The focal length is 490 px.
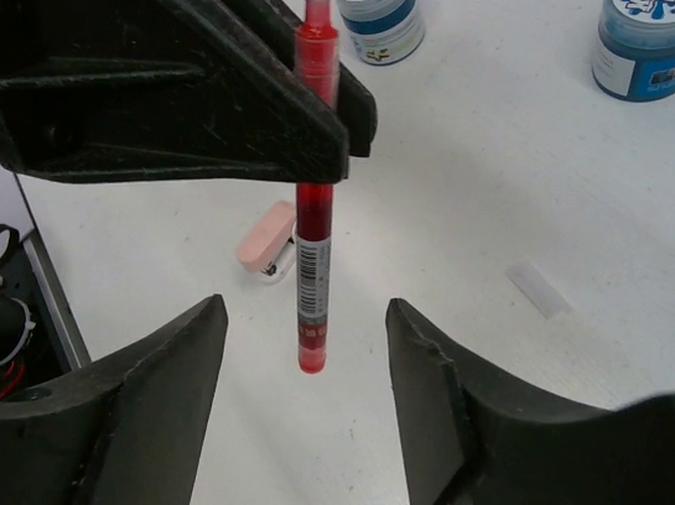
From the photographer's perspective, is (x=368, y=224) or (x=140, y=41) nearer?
(x=140, y=41)

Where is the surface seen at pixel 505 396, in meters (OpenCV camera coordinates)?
(0.027, 0.023, 0.077)

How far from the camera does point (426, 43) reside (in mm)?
427

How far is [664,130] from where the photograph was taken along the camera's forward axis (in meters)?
0.329

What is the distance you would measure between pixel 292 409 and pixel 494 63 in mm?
313

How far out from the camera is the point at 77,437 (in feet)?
0.199

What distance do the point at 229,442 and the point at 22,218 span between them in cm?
37.1

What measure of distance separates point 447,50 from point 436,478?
1.309 feet

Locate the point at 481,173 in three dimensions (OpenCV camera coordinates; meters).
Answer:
(0.107, -0.058, 0.363)

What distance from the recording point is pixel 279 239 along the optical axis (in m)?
0.366

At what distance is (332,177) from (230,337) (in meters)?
0.302

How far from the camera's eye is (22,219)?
52.9cm

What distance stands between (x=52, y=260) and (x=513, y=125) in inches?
17.95

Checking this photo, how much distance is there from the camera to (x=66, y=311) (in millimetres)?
457

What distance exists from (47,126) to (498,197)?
0.988ft

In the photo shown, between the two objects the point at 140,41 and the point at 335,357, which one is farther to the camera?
the point at 335,357

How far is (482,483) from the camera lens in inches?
2.54

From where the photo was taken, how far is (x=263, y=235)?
0.364 meters

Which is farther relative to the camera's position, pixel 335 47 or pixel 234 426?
pixel 234 426

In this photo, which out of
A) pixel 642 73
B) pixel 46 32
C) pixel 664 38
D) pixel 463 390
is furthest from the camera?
pixel 642 73

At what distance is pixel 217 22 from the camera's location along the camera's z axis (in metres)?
0.094

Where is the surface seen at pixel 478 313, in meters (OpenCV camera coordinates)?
(0.094, 0.041, 0.325)

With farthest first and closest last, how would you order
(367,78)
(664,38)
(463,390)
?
(367,78), (664,38), (463,390)
